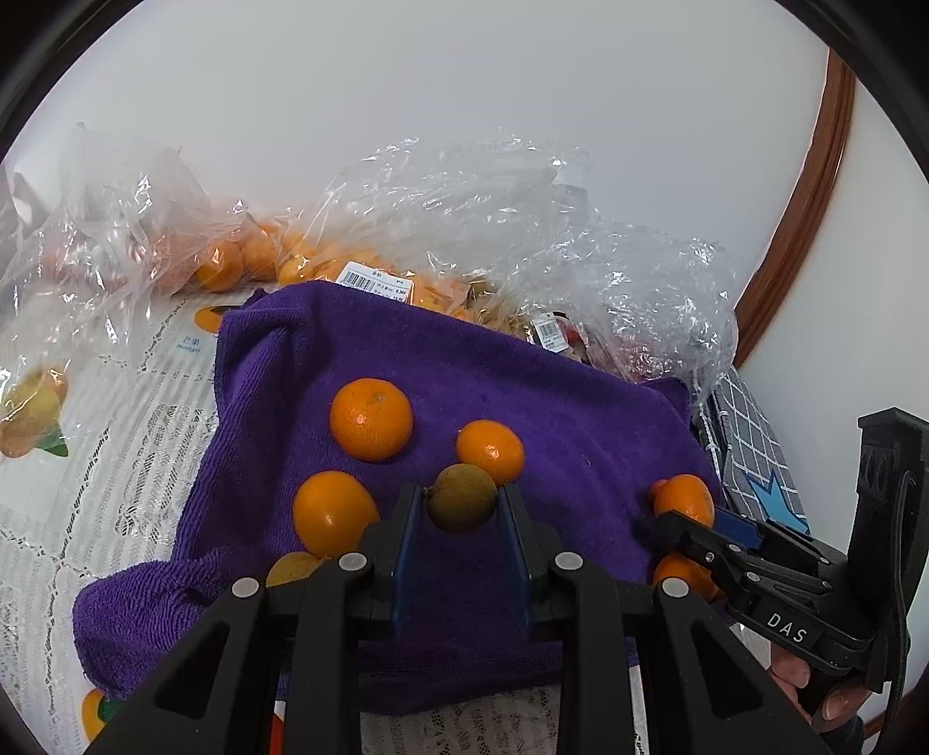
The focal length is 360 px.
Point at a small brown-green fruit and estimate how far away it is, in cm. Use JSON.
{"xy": [463, 498], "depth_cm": 11.5}
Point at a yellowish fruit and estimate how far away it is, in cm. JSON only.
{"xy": [292, 568], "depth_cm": 9.6}
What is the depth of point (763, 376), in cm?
49.1
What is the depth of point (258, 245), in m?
0.24
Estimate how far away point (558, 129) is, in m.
0.29
